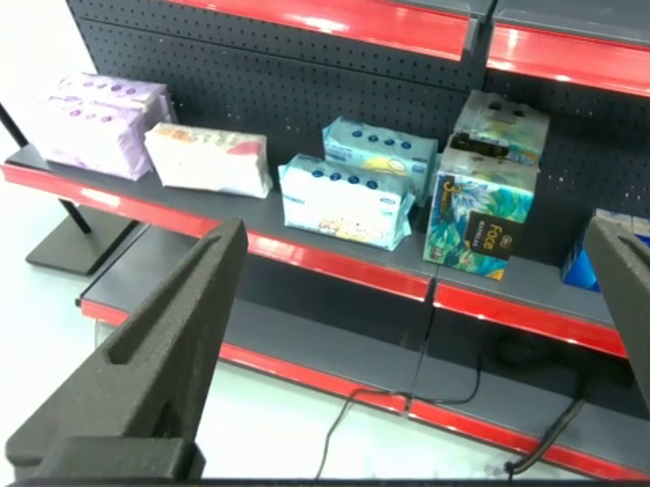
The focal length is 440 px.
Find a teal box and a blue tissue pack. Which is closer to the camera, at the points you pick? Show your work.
Teal box: pixel (484, 188), depth: about 59.2 cm
Blue tissue pack: pixel (348, 203), depth: about 69.8 cm
Depths: 59.2 < 69.8
Closer to the camera: teal box
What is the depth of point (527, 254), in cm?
76.5
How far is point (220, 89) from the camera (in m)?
0.897
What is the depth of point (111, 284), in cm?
110.8
